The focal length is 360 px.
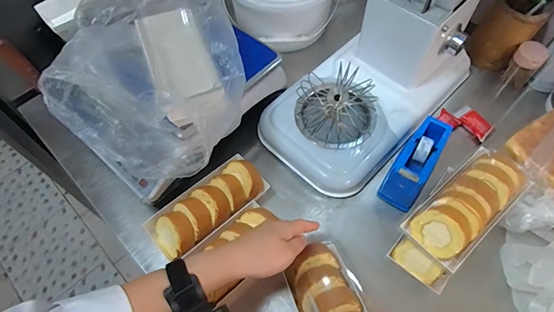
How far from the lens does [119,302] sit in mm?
342

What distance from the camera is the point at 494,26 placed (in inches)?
26.75

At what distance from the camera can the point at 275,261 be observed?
40.7cm

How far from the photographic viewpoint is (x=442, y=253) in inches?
18.74

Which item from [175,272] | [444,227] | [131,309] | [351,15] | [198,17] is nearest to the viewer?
[131,309]

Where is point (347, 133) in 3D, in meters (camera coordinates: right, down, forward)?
(0.119, -0.038, 0.615)

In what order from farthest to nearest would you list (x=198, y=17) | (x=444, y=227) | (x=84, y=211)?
(x=84, y=211) → (x=198, y=17) → (x=444, y=227)

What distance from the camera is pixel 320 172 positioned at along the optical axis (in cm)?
60.9

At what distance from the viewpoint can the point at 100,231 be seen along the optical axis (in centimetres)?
136.5

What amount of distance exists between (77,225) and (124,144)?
1046mm

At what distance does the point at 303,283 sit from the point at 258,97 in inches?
12.37

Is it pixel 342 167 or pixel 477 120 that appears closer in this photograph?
pixel 342 167

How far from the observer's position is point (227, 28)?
1.812 feet

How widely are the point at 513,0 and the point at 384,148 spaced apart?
34.9 centimetres

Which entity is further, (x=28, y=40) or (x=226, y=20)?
(x=28, y=40)

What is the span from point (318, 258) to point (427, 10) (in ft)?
1.305

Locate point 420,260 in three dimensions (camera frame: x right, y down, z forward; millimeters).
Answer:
(203, 147, 518)

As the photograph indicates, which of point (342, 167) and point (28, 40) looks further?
point (28, 40)

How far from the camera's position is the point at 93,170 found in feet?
2.128

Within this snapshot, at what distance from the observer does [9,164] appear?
1498mm

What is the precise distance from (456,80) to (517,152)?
7.80 inches

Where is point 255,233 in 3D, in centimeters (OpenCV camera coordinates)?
(-2.6, 9.1, 42.5)

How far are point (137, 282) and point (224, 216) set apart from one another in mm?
202
